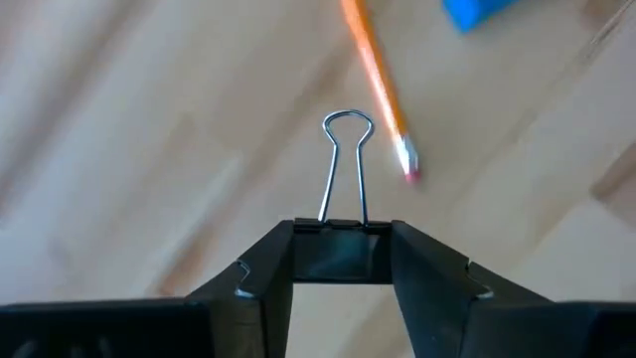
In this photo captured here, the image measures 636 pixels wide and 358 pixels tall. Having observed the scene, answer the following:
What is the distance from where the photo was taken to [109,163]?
0.172 meters

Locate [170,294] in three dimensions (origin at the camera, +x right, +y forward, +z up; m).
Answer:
(-0.082, 0.175, -0.062)

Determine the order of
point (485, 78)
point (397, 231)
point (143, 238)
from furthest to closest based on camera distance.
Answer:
point (143, 238)
point (485, 78)
point (397, 231)

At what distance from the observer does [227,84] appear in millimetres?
164

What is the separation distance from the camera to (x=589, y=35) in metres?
0.147

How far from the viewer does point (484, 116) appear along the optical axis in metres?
0.154

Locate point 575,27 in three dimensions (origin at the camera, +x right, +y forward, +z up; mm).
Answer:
(118, 147, 71)

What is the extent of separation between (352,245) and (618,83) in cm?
15.2

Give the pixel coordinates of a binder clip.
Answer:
(341,215)

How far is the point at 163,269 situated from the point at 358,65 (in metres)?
0.149

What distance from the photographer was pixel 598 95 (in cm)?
14.8

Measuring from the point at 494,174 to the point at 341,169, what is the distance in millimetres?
75

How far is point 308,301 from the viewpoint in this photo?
169 mm

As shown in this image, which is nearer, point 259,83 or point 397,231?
point 397,231

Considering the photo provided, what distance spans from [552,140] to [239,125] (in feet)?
0.501

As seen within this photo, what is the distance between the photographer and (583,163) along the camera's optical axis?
0.152 m

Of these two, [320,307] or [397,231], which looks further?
[320,307]

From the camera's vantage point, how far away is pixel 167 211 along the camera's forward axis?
0.562ft
